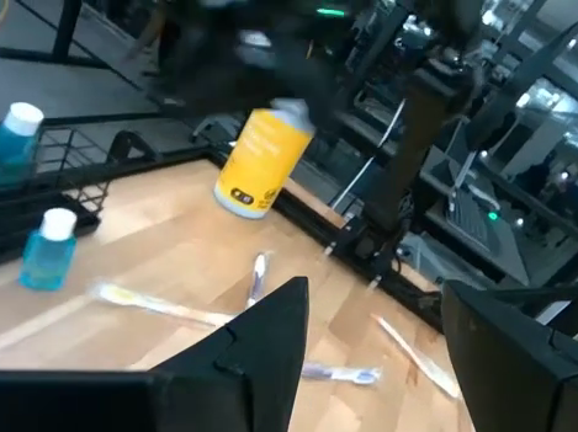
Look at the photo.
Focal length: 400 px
- What lateral offset separates the blue bottle from the gripper's fingertips?
A: left: 12.0 in B: right: 12.0 in
- A: left: 12.0 in
- From the tips of the fingers, how far forward along the approach axis is the blue bottle?
A: 10.5 in B: 20.5 in C: 39.7 in D: 77.2 in
- A: 10.5 in
